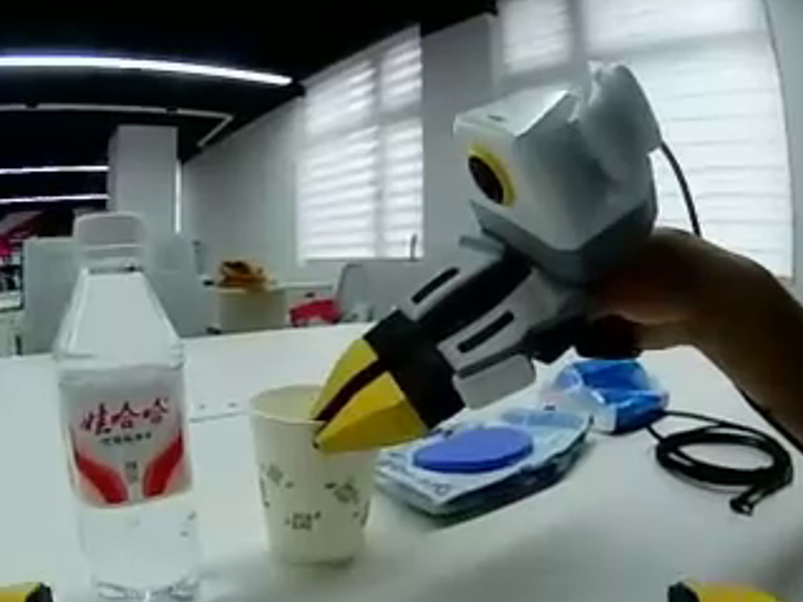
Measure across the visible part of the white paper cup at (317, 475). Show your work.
True size: about 9.3 cm
Edges: (306, 386), (328, 561)
Size in the image = sqrt((328 - 306)^2 + (561 - 386)^2) = 176 px
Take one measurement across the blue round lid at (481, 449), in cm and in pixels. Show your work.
True size: about 8.5 cm
Edges: (419, 449), (532, 449)
Size in the image = 532 - 419 = 113 px
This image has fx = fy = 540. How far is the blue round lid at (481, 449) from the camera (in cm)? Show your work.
Distance = focal length * true size / size in the image = 540 * 8.5 / 113 = 40.6 cm
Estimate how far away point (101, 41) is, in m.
3.149
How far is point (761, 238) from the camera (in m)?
1.817
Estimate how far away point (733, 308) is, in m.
0.211
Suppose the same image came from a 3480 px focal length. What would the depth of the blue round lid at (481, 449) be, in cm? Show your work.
Distance = focal length * true size / size in the image = 3480 * 8.5 / 113 = 261.8 cm
